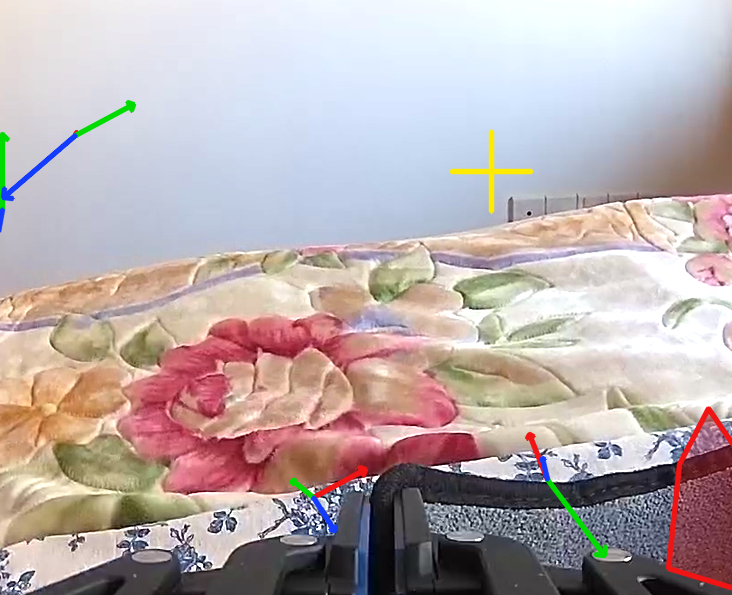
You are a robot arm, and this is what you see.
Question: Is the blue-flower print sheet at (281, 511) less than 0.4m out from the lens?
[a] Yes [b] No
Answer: [a] Yes

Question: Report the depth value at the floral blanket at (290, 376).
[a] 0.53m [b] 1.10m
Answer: [a] 0.53m

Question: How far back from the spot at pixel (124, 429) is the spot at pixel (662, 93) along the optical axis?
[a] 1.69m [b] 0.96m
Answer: [b] 0.96m

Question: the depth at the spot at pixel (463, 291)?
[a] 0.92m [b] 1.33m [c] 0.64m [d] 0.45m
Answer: [c] 0.64m

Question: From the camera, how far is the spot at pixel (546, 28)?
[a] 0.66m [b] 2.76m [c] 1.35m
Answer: [c] 1.35m

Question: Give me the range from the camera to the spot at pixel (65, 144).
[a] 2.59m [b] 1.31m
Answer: [b] 1.31m

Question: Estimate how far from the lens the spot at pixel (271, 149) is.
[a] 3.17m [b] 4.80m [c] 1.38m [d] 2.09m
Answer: [c] 1.38m

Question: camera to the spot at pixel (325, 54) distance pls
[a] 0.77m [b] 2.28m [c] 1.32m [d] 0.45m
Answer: [c] 1.32m

